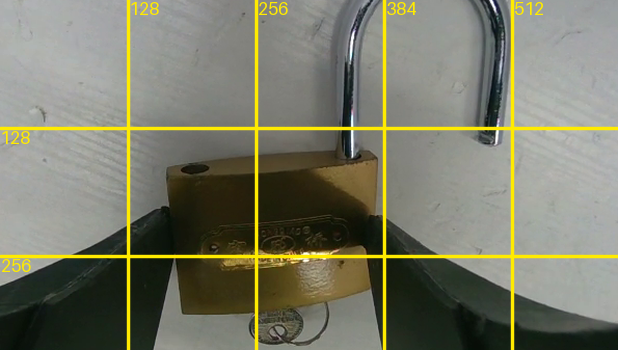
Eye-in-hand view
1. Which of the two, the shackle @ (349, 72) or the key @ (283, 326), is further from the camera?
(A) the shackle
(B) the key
(B) the key
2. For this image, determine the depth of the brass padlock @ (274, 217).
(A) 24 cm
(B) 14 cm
(B) 14 cm
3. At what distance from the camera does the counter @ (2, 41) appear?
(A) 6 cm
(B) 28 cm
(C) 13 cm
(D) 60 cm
(C) 13 cm
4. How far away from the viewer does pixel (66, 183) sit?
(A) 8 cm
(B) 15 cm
(B) 15 cm
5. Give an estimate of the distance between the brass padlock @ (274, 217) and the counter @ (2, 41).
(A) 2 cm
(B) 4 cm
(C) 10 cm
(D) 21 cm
(C) 10 cm
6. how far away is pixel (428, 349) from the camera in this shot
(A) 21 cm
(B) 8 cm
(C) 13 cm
(B) 8 cm
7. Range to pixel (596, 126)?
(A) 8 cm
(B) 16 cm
(B) 16 cm
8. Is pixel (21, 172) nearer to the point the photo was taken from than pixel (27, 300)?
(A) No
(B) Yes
(A) No
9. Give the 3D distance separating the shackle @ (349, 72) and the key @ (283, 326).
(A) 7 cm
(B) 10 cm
(B) 10 cm
